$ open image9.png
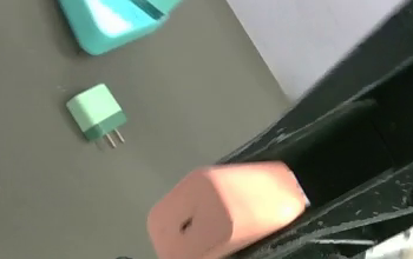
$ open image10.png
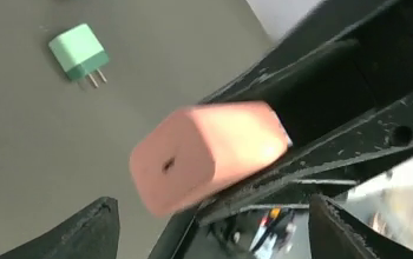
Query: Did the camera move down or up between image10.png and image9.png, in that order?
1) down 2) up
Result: 2
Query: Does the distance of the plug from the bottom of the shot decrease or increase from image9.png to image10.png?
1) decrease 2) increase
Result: 2
